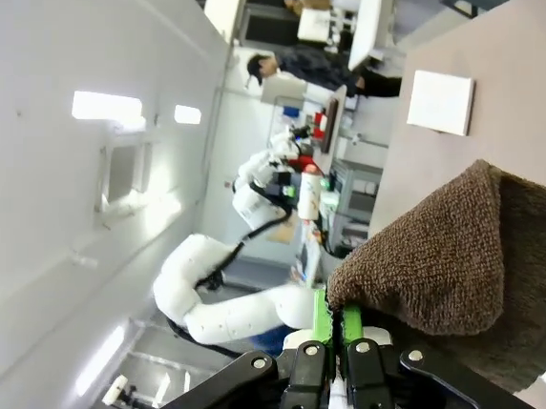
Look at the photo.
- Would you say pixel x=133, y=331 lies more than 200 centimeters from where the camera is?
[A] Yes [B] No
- A
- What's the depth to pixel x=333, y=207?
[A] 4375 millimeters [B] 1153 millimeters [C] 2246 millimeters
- C
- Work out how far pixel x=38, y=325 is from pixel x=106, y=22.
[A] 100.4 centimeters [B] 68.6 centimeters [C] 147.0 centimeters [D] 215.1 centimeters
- D
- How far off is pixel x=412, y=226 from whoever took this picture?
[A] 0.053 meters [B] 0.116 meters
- B
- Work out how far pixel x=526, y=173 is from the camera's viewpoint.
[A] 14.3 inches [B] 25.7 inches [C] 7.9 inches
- A
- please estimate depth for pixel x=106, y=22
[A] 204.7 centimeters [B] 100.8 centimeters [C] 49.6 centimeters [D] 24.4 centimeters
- A
